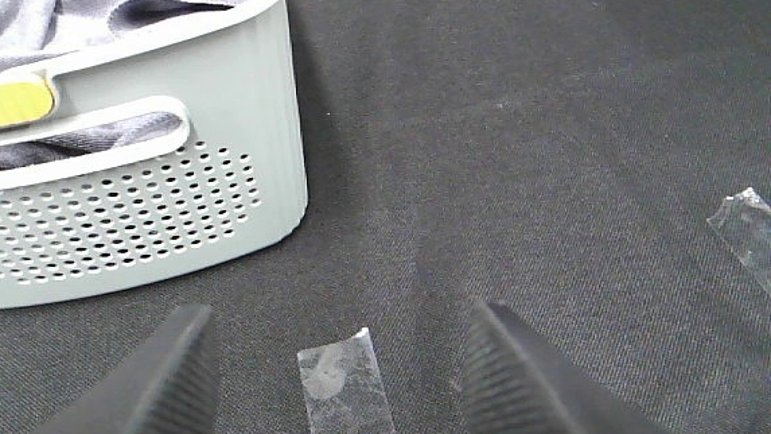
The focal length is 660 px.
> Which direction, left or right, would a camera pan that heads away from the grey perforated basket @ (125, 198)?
Right
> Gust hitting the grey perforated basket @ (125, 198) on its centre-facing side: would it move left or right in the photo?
Left
